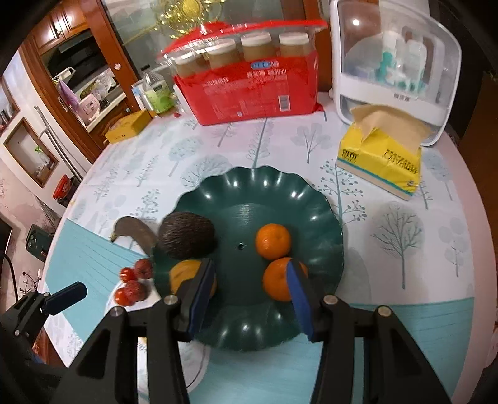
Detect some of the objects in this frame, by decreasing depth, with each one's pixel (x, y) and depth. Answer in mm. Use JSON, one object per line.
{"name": "yellow box", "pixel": [129, 126], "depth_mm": 475}
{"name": "green plastic bottle", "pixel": [157, 90], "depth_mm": 435}
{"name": "red plastic jar package", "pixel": [225, 73], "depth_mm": 280}
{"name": "red cherry tomato", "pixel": [126, 274], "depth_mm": 229}
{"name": "red cherry tomato", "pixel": [120, 298], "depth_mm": 211}
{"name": "yellow tissue pack", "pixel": [381, 147], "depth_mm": 209}
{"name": "dark brown avocado", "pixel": [183, 235], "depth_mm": 207}
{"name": "orange tangerine", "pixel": [273, 241], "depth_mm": 197}
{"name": "dark green scalloped plate", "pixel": [240, 316], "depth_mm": 191}
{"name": "yellow round fruit", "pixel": [184, 270], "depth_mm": 182}
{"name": "white plate", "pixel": [194, 355], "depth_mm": 178}
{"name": "orange tangerine", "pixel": [274, 284], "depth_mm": 176}

